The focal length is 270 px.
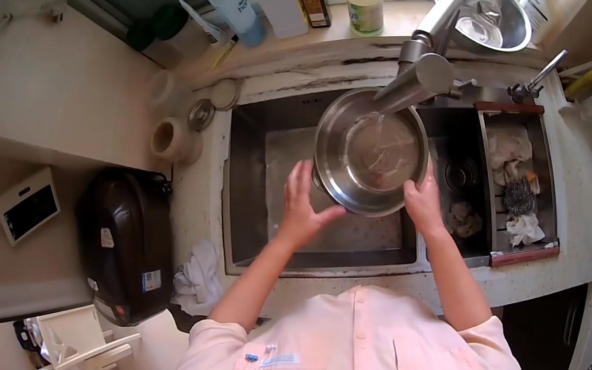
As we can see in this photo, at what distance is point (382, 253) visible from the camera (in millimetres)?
703

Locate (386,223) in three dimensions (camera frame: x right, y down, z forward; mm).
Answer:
(252, 106, 710)

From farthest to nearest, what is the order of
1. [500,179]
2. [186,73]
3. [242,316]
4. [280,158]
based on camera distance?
[280,158]
[186,73]
[500,179]
[242,316]

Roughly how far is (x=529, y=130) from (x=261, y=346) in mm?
756

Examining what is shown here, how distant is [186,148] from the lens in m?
0.566

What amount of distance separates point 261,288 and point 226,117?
1.389 ft

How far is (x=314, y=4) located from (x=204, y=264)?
611 mm

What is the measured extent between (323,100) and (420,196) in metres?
0.356

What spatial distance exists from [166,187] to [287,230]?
36.8 centimetres

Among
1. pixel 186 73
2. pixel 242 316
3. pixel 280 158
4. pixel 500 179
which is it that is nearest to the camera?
pixel 242 316

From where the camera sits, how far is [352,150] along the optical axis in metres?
0.544

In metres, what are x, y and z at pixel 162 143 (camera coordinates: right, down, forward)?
(-0.308, -0.097, 0.550)

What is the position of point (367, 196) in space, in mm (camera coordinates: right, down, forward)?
(135, 22, 491)

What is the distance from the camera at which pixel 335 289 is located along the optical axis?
0.515 m

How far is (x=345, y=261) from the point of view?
2.403ft

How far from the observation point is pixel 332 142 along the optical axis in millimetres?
562

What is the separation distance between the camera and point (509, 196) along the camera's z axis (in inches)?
18.39

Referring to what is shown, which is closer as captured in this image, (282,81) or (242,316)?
(242,316)

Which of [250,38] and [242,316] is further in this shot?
[250,38]

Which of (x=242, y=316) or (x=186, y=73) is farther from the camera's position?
(x=186, y=73)

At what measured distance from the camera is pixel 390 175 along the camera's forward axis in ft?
1.616

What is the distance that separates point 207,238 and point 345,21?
60.0cm

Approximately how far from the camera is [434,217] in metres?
0.354
